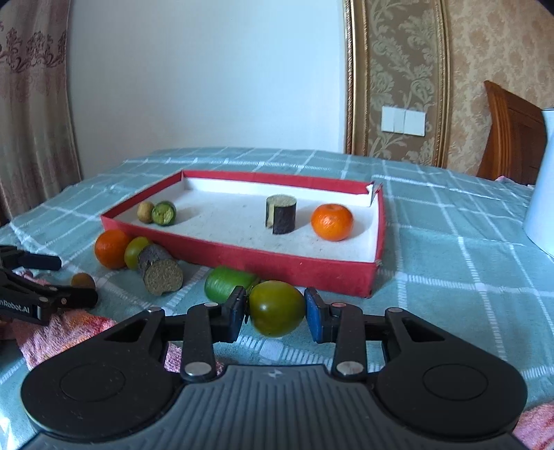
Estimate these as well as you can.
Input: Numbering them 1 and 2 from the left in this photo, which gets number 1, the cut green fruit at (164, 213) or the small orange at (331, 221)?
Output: the cut green fruit
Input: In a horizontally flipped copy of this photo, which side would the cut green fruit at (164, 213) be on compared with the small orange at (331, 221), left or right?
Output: right
